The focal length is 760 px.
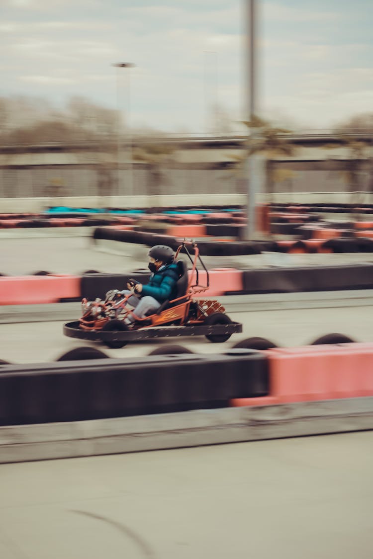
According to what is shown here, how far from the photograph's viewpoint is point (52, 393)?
3.79 metres

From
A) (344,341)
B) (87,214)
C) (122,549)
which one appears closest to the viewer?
(122,549)

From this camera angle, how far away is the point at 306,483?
3338 millimetres

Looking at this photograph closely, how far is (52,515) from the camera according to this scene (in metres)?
3.00

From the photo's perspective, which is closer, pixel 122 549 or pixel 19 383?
pixel 122 549

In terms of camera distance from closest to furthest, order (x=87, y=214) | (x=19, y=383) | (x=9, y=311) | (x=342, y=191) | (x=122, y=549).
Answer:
(x=122, y=549) < (x=19, y=383) < (x=9, y=311) < (x=87, y=214) < (x=342, y=191)

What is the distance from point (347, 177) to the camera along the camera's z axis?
1286 inches

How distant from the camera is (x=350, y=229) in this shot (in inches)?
792

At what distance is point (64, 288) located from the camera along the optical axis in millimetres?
8125

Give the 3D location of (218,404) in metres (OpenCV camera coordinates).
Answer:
(0.17, 0.67, 4.10)

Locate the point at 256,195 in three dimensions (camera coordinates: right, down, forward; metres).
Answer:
(1.26, -1.52, 13.78)

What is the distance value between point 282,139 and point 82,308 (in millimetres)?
11853

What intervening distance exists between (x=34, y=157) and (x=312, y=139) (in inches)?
750

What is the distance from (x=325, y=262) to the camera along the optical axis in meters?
13.7

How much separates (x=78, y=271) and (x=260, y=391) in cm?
889

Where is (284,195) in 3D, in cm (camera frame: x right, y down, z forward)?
(585, -501, 4541)

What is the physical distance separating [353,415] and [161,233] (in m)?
14.7

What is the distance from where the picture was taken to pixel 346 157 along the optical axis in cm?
4534

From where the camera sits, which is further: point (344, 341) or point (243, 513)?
point (344, 341)

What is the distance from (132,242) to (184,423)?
433 inches

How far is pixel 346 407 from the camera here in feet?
13.6

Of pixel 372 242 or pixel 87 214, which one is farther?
pixel 87 214

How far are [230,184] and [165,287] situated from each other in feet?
146
